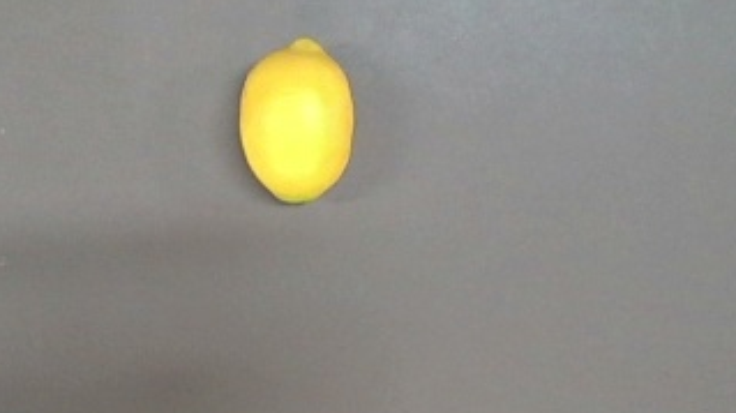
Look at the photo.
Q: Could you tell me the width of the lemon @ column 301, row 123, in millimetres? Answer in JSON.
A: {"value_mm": 65}
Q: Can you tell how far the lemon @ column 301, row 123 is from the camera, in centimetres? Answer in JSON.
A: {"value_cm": 48.4}
